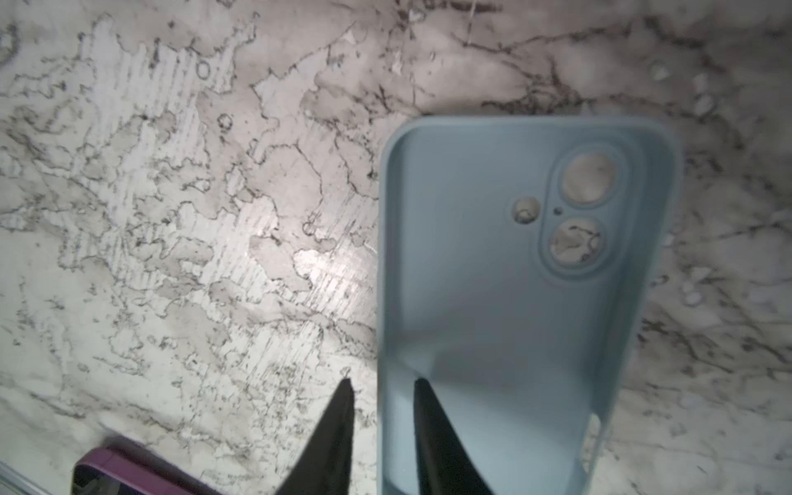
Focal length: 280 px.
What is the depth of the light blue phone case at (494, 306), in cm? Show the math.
True span ≈ 8.2 cm
Endpoints: (378, 305), (640, 308)
Span in pixels = √((640 − 378)² + (308 − 305)²) = 262 px
Distance from the camera = focal length × true span ÷ span in pixels = 280 × 8.2 ÷ 262 = 8.8 cm
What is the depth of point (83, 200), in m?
0.109
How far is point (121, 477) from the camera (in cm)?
13.4
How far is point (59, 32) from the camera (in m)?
0.094
